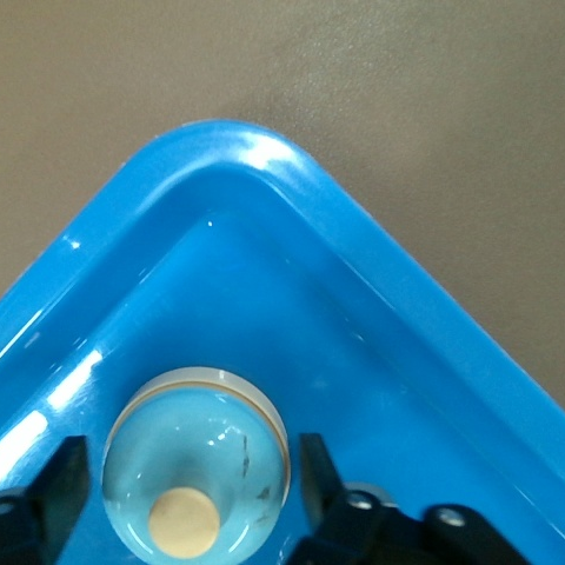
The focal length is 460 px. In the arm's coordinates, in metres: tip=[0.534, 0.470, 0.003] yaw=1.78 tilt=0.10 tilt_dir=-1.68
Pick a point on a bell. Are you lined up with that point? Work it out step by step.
Bell: pixel (198, 465)
Where the gripper would land: (192, 450)
Error right in the image ≈ 0.007 m
Error up in the image ≈ 0.010 m, ignoring height (the point only appears below the landing spot because of the viewpoint)
Image right, in the arm's axes = (cos(yaw), sin(yaw)) = (cos(1.78), sin(1.78)) = (-0.208, 0.978)
Image up, in the arm's axes = (-sin(yaw), cos(yaw)) = (-0.978, -0.208)
Move = error right · image right + error up · image up = 0.007 · (-0.208, 0.978) + 0.010 · (-0.978, -0.208) = (-0.011, 0.005) m
Goal = tip + move = (0.534, 0.470) + (-0.011, 0.005) = (0.523, 0.475) m
Distance to move = √((-0.011)² + 0.005²) = 0.012 m
Lined up (within 0.02 m)? 0.012 < 0.02, so yes
